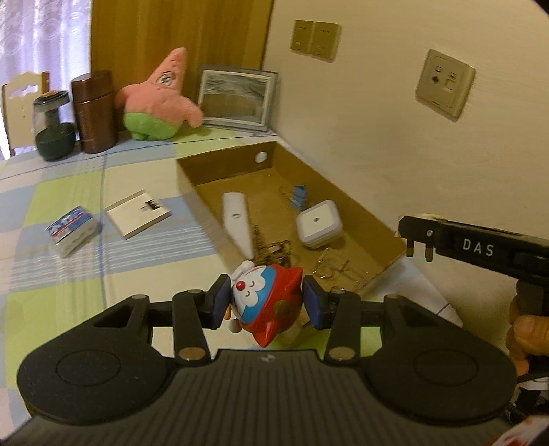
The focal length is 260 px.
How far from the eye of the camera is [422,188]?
0.354m

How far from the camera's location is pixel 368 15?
13.05 inches

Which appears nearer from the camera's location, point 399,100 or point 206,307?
point 206,307

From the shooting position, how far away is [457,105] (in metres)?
0.258

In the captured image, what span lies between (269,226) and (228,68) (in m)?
0.472

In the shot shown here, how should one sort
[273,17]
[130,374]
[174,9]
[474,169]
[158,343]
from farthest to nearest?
[273,17]
[174,9]
[474,169]
[158,343]
[130,374]

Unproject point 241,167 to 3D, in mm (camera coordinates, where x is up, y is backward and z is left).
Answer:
(98, -494, 51)

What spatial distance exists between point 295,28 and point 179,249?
570 mm

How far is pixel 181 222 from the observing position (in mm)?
385

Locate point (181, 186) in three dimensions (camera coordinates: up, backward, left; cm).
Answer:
(5.3, -40.6, 14.2)

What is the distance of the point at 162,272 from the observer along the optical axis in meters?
0.311

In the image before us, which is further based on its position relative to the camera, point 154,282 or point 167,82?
point 167,82

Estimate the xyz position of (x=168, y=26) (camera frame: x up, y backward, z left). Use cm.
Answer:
(48.8, -48.2, 25.1)

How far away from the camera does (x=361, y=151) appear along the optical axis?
1.485ft

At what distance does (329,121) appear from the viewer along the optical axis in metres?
0.510

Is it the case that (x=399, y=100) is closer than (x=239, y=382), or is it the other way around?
(x=239, y=382)

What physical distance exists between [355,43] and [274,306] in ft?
1.595

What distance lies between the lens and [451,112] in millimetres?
271

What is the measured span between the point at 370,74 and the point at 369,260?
1.073ft

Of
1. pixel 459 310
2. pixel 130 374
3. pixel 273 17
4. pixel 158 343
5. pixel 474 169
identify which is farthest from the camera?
pixel 273 17

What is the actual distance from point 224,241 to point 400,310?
0.242 m

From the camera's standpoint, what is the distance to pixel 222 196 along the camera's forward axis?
0.444m

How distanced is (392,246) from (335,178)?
0.233m
